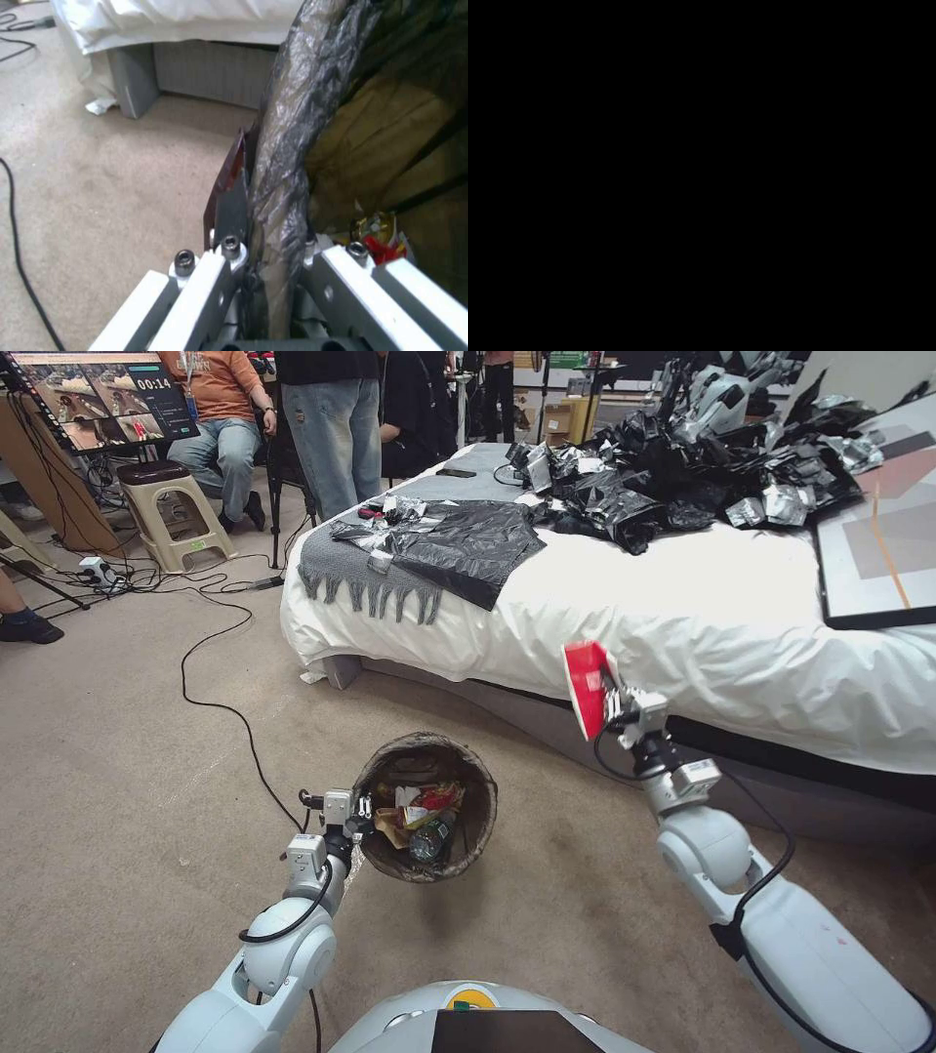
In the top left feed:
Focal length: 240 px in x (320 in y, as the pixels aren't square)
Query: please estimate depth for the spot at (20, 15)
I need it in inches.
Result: 49.0
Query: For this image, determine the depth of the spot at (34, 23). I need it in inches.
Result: 46.8
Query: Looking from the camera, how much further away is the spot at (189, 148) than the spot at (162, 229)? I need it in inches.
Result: 6.0
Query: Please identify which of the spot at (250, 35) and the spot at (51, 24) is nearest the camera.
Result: spot at (250, 35)
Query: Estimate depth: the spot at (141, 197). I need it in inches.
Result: 21.3
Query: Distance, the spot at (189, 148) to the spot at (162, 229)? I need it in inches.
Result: 8.3
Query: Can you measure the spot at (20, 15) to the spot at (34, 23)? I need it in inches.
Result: 5.9
